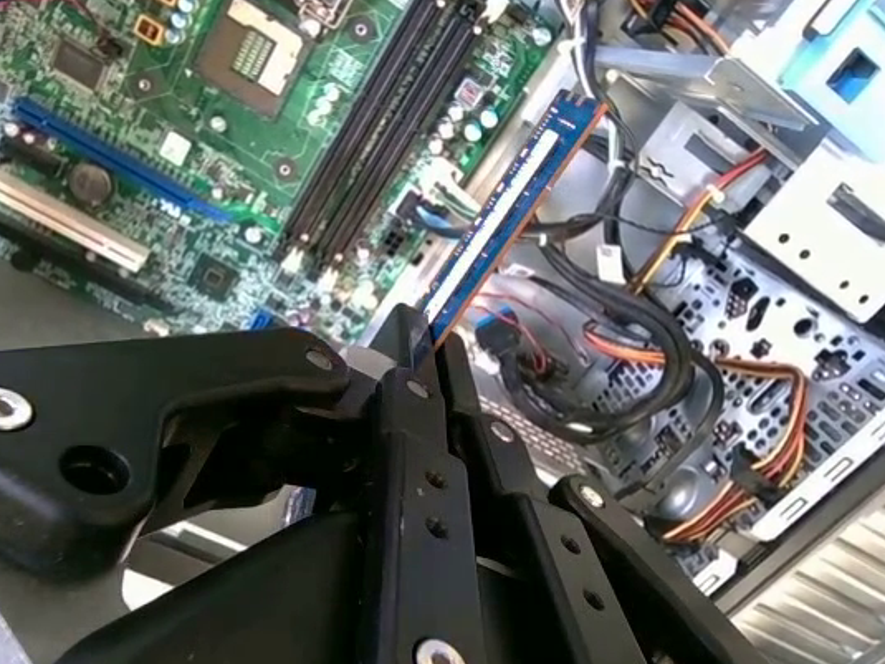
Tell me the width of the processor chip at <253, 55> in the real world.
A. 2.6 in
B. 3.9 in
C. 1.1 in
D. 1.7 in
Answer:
D
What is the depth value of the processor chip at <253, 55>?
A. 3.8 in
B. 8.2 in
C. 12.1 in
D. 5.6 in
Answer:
C
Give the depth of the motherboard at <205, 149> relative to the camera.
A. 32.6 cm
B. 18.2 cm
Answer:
A
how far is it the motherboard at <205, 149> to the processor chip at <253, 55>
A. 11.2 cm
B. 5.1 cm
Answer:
B
